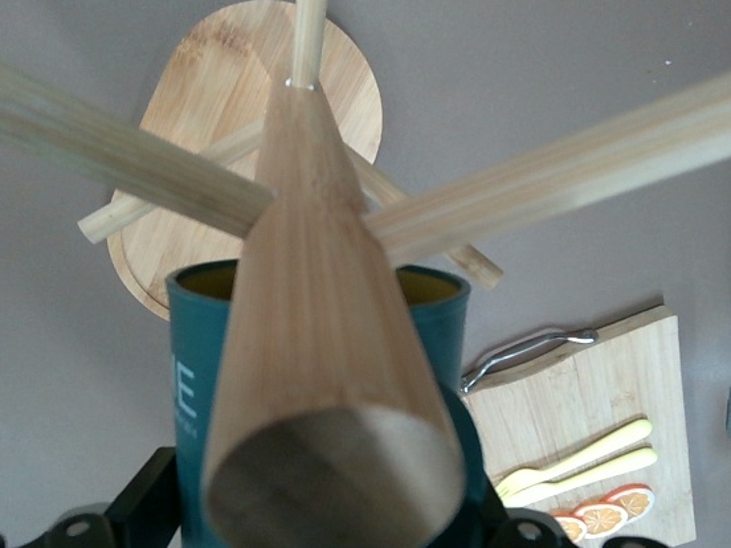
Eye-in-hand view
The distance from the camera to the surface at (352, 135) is 311 mm.
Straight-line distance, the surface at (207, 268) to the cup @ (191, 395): 46 mm.
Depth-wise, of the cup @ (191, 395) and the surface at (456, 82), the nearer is the cup @ (191, 395).
